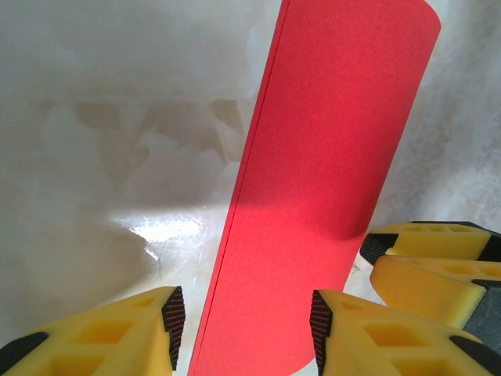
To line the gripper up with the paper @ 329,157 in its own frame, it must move 3 cm up.
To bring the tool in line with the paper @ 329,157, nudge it right.
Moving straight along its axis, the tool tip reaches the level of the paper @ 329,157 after 6 cm.
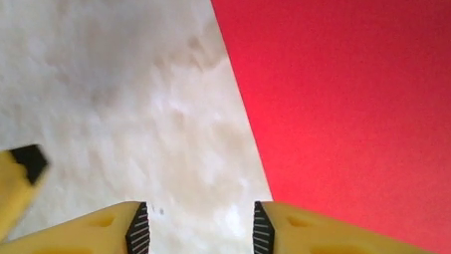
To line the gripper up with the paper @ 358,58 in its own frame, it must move 1 cm up.
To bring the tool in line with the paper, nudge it right.
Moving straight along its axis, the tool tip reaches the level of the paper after 7 cm.
